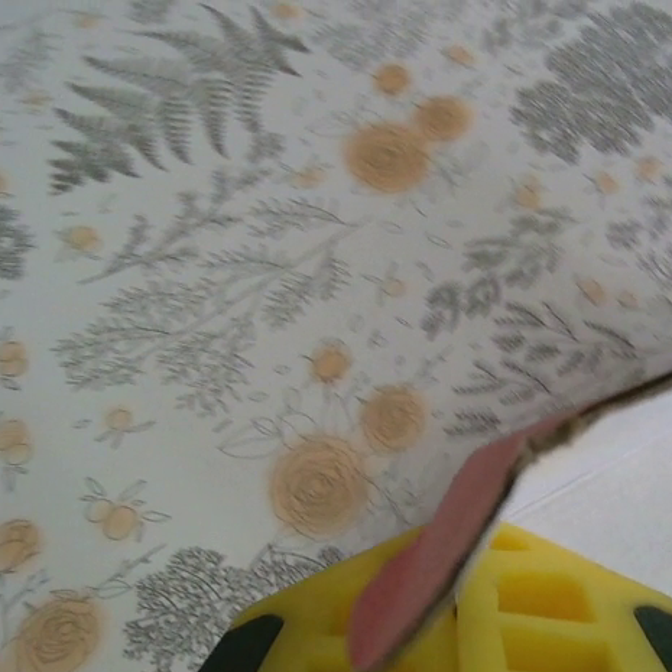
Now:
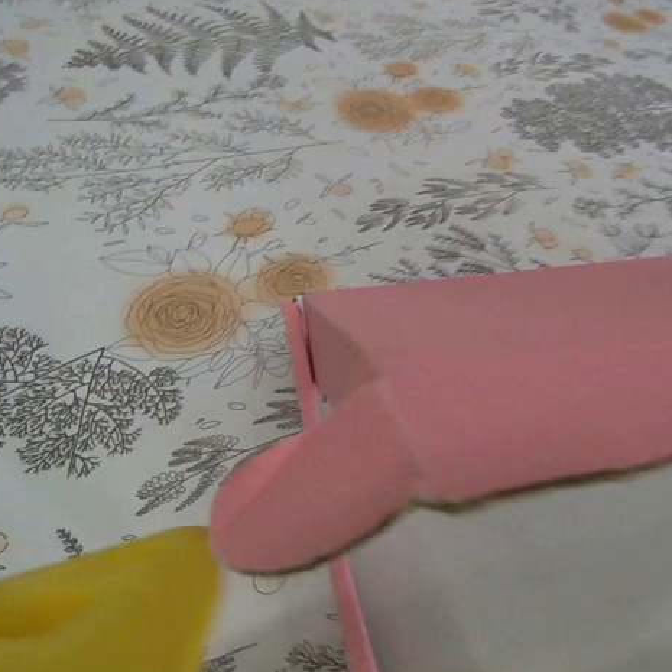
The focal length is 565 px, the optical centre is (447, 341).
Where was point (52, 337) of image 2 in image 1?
[224, 547]
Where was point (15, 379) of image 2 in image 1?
[218, 598]
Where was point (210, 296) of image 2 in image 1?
[331, 461]
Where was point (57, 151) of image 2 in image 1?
[111, 324]
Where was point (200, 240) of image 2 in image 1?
[294, 398]
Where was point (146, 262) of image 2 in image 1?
[260, 439]
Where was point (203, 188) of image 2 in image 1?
[268, 330]
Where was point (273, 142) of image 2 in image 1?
[307, 241]
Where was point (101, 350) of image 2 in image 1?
[269, 547]
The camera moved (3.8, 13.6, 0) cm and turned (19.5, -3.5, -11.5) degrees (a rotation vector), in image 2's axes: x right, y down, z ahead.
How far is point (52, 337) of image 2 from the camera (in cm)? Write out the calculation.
Match in image 1: (224, 547)
Lens distortion: small
Corrected for the turn = (224, 547) rotated by (-19.5, 3.5, 11.5) degrees = (161, 736)
Disparity in y = 736 - 337 = 399 px
Pixels from centre = 736 - 341 = 395 px
Depth = (focal length · move down - pixels from centre · move ahead) / disparity = (565 · 13.6 - 395 · 0) / 399 = (7684 - 0) / 399 = 7684 / 399 = 19.3 cm
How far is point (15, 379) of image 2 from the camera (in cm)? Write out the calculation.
Match in image 1: (218, 598)
Lens distortion: small
Corrected for the turn = (218, 598) rotated by (-19.5, 3.5, 11.5) degrees = (131, 805)
Disparity in y = 805 - 379 = 426 px
Pixels from centre = 805 - 341 = 464 px
Depth = (focal length · move down - pixels from centre · move ahead) / disparity = (565 · 13.6 - 464 · 0) / 426 = (7684 - 0) / 426 = 7684 / 426 = 18.0 cm
